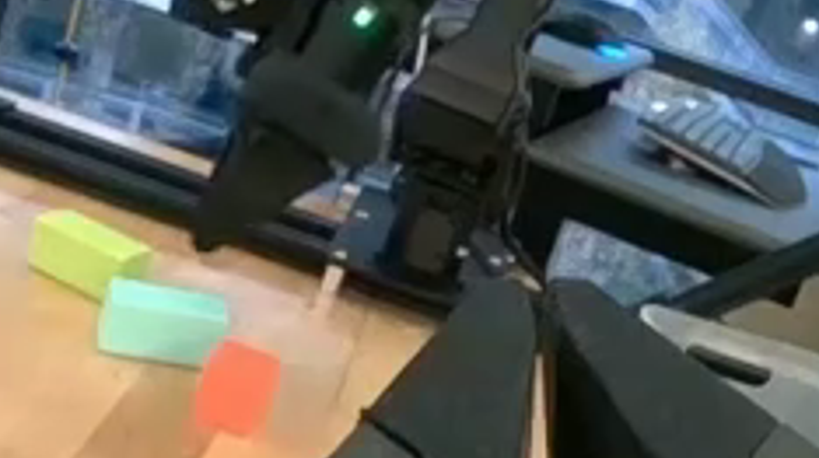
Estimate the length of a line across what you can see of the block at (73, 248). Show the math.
Physical size: about 6.5 cm
Opposite edges: (35, 231), (137, 279)
Size in the image = sqrt((137 - 35)^2 + (279 - 231)^2) = 113 px
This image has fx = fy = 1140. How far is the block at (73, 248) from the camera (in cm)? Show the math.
Depth = focal length * physical size / size in the image = 1140 * 6.5 / 113 = 65.6 cm
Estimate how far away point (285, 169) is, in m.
0.539
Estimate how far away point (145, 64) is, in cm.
348.2
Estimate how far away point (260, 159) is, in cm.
53.7
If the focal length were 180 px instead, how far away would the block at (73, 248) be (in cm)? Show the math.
Depth = focal length * physical size / size in the image = 180 * 6.5 / 113 = 10.4 cm
